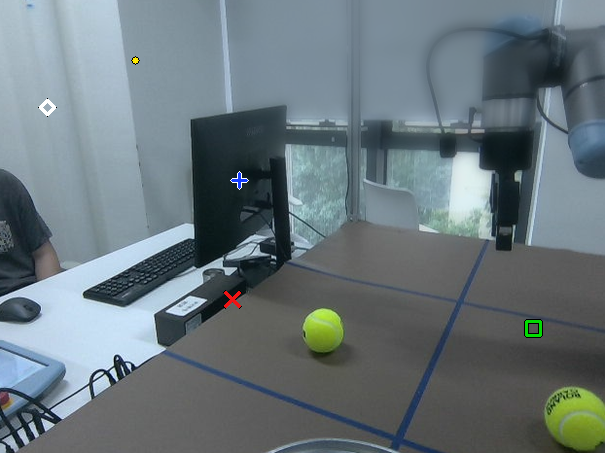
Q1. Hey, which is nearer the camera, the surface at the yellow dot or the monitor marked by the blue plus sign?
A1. In the depth comparison of the surface at the yellow dot and the monitor marked by the blue plus sign, the closer one is the monitor marked by the blue plus sign.

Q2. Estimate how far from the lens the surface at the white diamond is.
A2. The distance between the lens and the surface at the white diamond is 82.6 in.

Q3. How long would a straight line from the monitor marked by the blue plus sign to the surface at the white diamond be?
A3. As the crow flies, the monitor marked by the blue plus sign to the surface at the white diamond is 60.2 in.

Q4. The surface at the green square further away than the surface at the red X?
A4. No

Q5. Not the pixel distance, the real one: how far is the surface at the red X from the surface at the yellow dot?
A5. The 3D distance between the surface at the red X and the surface at the yellow dot comes to 58.8 in.

